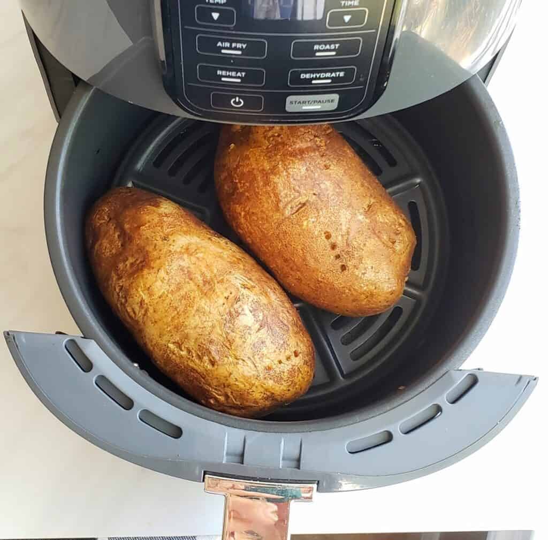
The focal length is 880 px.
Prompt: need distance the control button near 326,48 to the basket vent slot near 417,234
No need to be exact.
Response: 0.19 m

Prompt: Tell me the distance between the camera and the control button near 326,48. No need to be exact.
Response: 0.31 m

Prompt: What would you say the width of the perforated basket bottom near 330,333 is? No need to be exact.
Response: 0.19 m

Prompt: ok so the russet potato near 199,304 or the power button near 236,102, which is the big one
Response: the russet potato

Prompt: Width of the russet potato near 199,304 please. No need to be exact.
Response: 0.07 m

